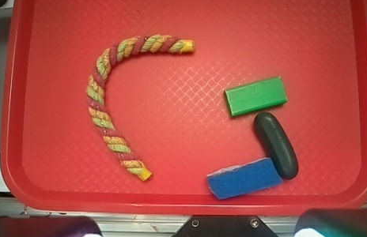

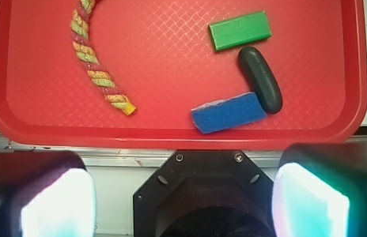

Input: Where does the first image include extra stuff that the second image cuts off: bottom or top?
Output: Top
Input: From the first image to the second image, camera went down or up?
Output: Down
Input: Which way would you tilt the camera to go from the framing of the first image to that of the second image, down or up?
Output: Down
